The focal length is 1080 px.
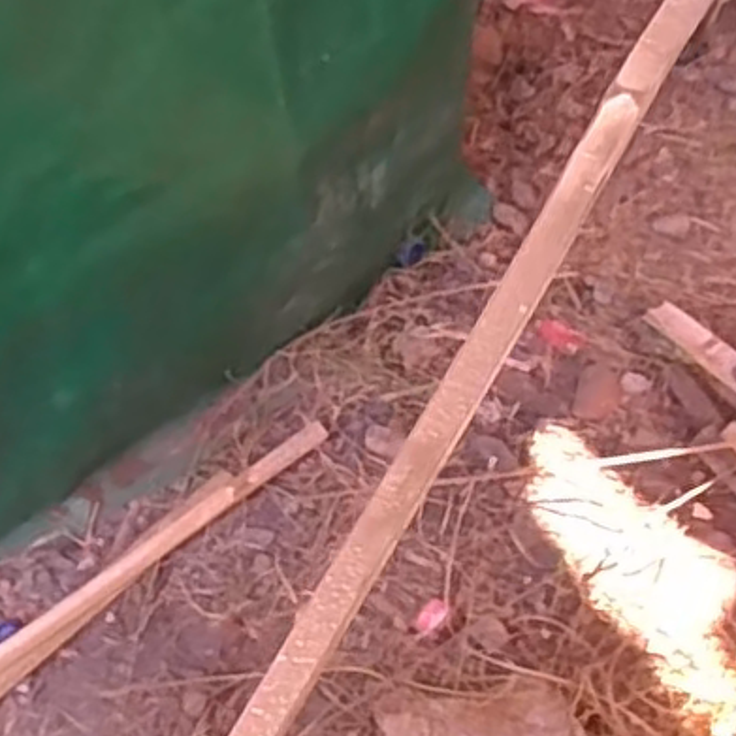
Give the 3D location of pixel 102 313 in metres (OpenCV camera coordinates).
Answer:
(-0.180, -0.035, 0.736)

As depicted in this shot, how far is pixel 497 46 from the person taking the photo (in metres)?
1.294

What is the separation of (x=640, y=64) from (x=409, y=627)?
0.471m

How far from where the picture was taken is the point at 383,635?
2.881 feet

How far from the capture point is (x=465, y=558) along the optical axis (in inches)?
35.91

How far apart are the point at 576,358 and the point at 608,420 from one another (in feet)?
0.228

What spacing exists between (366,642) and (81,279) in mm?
382

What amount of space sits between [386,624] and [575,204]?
0.433 m

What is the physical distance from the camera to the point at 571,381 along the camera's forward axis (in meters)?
1.016

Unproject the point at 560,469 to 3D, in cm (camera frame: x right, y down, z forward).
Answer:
(17.2, 9.3, 96.2)

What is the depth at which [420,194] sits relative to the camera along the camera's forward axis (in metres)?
0.969

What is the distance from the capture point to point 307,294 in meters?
0.928

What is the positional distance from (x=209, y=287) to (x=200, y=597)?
0.286 m

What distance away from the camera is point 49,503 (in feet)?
2.996

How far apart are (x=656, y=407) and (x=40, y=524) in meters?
0.562

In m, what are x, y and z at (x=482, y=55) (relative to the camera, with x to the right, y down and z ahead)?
(0.132, -0.355, 1.283)

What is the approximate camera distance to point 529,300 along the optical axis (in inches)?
21.61

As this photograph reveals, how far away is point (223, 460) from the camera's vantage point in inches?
38.10
